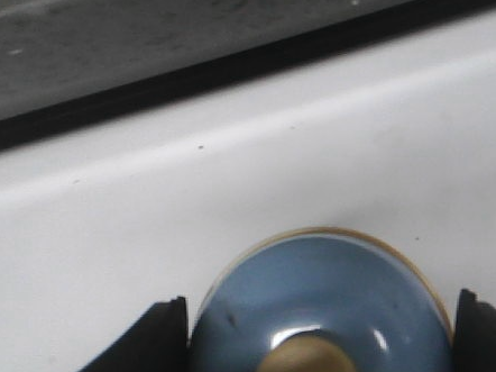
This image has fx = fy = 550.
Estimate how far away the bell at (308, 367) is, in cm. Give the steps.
True size ~ 5.0 cm
Opposite edges: (190, 367), (450, 367)
Size in pixels = 450 - 190 = 260 px
Depth = focal length * true size / size in pixels = 550 * 5.0 / 260 = 10.6 cm
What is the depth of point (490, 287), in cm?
21.5
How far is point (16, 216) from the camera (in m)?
0.217
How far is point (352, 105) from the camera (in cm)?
22.2
